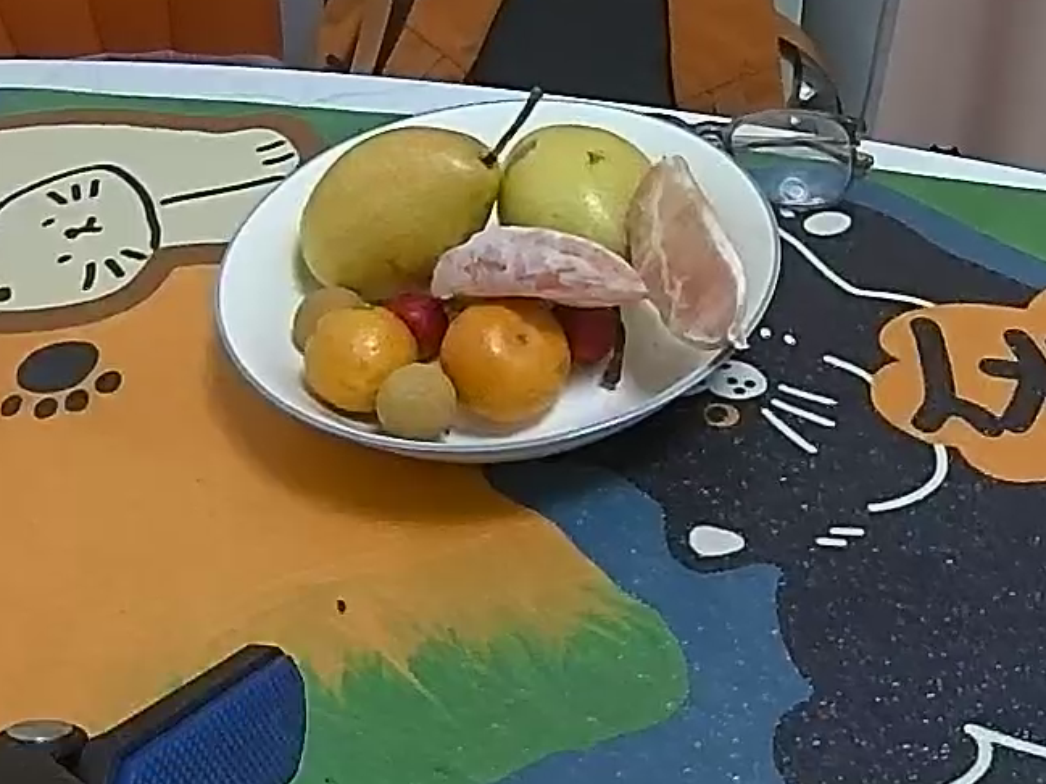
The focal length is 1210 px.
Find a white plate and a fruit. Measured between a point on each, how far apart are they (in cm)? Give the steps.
White plate: pixel (265, 284), depth ~ 44.2 cm
Fruit: pixel (506, 357), depth ~ 39.4 cm
Offset in the image plane ~ 10.6 cm
Depth offset = 44.2 - 39.4 = 4.8 cm
Distance = sqrt(offset in the image plane**2 + depth offset**2) = sqrt(10.6**2 + 4.8**2) = 11.6 cm
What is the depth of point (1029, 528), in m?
0.388
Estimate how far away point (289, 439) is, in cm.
42.2
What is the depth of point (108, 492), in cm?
40.2
